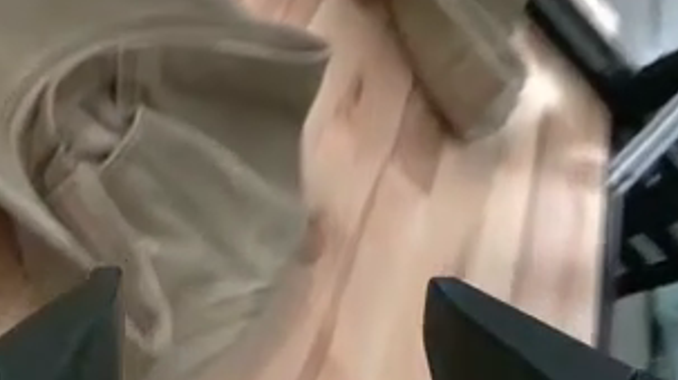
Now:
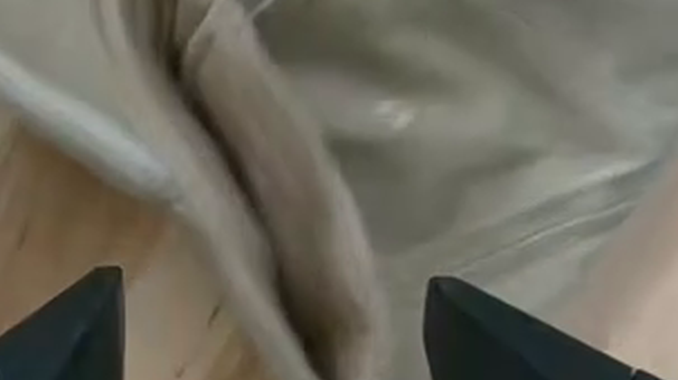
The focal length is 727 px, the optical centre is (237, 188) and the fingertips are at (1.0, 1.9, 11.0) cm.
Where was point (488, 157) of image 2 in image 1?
[196, 272]
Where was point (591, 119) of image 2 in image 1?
[244, 260]
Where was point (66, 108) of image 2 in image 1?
[8, 191]
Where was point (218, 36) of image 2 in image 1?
[81, 184]
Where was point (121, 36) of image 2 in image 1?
[22, 173]
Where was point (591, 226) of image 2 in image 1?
[245, 314]
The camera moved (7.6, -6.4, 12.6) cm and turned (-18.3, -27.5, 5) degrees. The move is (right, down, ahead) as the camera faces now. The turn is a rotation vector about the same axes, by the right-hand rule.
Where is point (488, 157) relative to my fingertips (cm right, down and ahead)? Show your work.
Match in image 1: (196, 272)
Lens distortion: small
With the camera's turn undone = (196, 272) rotated by (18.3, 27.5, -5) degrees = (568, 16)
Parallax in y = 16 - 157 = -141 px
Pixels from centre = 16 - 188 = -172 px
Depth = (focal length × move down - pixels from centre × move ahead) / parallax = (727 × (-6.4) - (-172) × 12.6) / (-141) = (-4652.8 - (-2167.2)) / (-141) = -2485.6 / (-141) = 17.6 cm
Right of the camera = (x - centre x) × depth / focal length = (488 - 237) × 17.6 / 727 = 6.1 cm
Down from the camera = (y - centre y) × depth / focal length = (157 - 188) × 17.6 / 727 = -0.8 cm
From the fingertips = (right, down, depth) - fingertips = (6.1, -0.8, 17.6) - (1.0, 1.9, 11.0) = (5.1, -2.7, 6.6) cm
Is that point where the fingertips would close? no
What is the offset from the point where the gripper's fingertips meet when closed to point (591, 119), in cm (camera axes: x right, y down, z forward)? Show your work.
Match in image 1: (244, 260)
Lens distortion: small
With the camera's turn undone = (244, 260) rotated by (18.3, 27.5, -5) degrees = (628, -5)
Parallax in y = -5 - 119 = -124 px
Pixels from centre = -5 - 188 = -193 px
Depth = (focal length × move down - pixels from centre × move ahead) / parallax = (727 × (-6.4) - (-193) × 12.6) / (-124) = (-4652.8 - (-2431.8)) / (-124) = -2221 / (-124) = 17.9 cm
Right of the camera = (x - centre x) × depth / focal length = (591 - 237) × 17.9 / 727 = 8.7 cm
Down from the camera = (y - centre y) × depth / focal length = (119 - 188) × 17.9 / 727 = -1.7 cm
From the fingertips = (right, down, depth) - fingertips = (8.7, -1.7, 17.9) - (1.0, 1.9, 11.0) = (7.7, -3.6, 6.9) cm
Is that point where the fingertips would close? no
